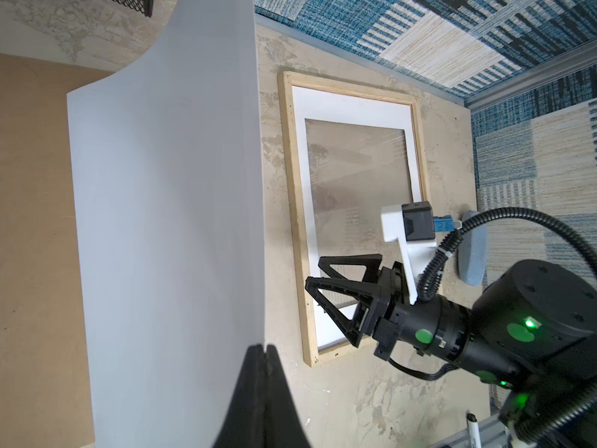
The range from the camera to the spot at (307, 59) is 45.3 cm.
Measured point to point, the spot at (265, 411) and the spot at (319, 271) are 36.8 cm apart.
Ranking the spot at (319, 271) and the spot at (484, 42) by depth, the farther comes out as the spot at (484, 42).
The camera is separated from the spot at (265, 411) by 6.5 cm.
